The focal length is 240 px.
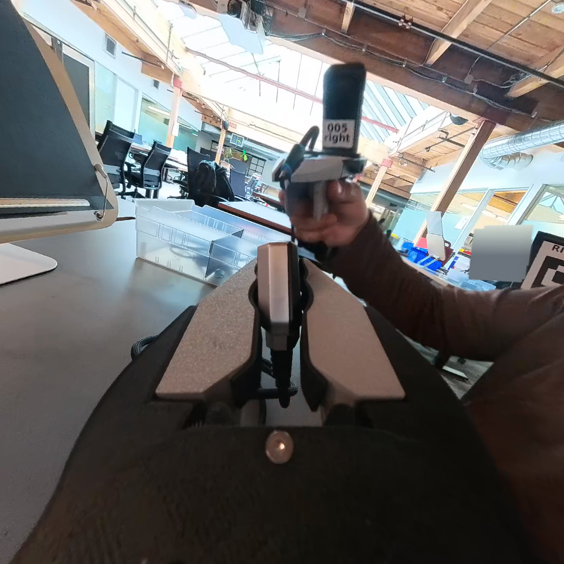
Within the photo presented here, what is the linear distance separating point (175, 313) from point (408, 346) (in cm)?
30.5

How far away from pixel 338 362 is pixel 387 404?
0.63 inches

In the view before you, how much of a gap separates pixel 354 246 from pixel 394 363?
27.9 cm

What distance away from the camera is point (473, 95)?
3.309 m

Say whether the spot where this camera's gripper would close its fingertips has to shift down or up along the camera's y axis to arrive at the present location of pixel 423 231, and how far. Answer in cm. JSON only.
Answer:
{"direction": "up", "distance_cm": 87.6}

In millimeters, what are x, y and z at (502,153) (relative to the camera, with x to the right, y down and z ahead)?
(3430, -2004, 3681)

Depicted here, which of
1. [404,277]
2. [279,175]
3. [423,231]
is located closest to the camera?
[279,175]

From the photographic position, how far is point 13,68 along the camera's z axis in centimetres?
23.8

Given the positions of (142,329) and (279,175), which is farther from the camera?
(142,329)

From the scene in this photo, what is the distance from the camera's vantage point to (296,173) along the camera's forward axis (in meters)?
0.186

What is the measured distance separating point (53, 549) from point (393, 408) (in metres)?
0.071

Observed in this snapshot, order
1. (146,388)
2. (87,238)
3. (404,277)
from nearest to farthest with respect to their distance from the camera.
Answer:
(146,388), (404,277), (87,238)

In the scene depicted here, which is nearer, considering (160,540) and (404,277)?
(160,540)

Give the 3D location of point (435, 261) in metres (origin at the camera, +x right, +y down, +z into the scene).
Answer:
(1.579, -0.210, 2.429)

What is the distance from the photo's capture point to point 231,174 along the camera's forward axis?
3.290 meters

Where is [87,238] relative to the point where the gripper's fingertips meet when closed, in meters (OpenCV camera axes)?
(-0.354, -0.063, 0.281)

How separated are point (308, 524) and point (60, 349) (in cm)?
27.0

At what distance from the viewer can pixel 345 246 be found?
1.077 feet

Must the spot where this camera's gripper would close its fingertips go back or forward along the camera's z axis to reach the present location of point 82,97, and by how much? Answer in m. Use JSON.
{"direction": "forward", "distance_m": 0.565}

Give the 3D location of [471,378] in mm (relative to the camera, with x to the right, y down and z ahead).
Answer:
(1762, 895, 2202)

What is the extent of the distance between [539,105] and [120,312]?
5.481 meters

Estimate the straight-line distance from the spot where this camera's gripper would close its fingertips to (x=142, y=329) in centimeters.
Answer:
21.2

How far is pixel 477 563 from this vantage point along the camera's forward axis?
0.121 feet

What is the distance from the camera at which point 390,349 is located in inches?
3.01

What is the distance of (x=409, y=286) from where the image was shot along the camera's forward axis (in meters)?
0.386

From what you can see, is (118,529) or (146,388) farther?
(146,388)

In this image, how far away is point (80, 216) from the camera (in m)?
0.270
